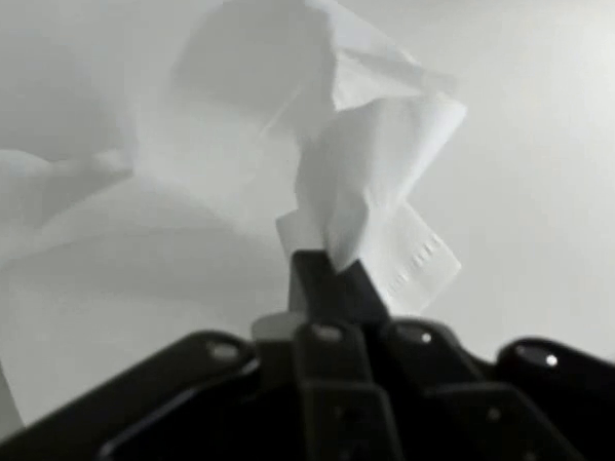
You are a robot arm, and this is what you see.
Input: Need depth of the spot at (461, 233) from the camera.
(a) 292 millimeters
(b) 416 millimeters
Output: (b)
Input: What's the depth of the spot at (534, 411) in this frame?
(a) 106 millimeters
(b) 53 millimeters
Output: (a)
Input: Could you work out the distance between the spot at (500, 49) and the spot at (534, 411)?
(a) 1111 millimeters
(b) 621 millimeters
(c) 195 millimeters
(d) 348 millimeters
Output: (d)
Input: what depth is the spot at (470, 217) at
(a) 56 millimeters
(b) 418 millimeters
(c) 109 millimeters
(d) 214 millimeters
Output: (b)
Input: In this picture, how far from the camera is the spot at (455, 93)?
(a) 723 millimeters
(b) 410 millimeters
(c) 1274 millimeters
Output: (b)
Input: How far does the spot at (12, 27) lie from the point of view of this shot?
(a) 87 millimeters
(b) 169 millimeters
(c) 330 millimeters
(d) 642 millimeters
Output: (c)
Input: Tell me how far into the scene the spot at (544, 63) sits, measured from the camera.
(a) 434 millimeters
(b) 1278 millimeters
(c) 744 millimeters
Output: (a)
Input: Estimate the real-world distance between the spot at (544, 63) and the spot at (461, 233).
(a) 106 millimeters
(b) 55 millimeters
(c) 202 millimeters
(d) 29 millimeters
Output: (a)
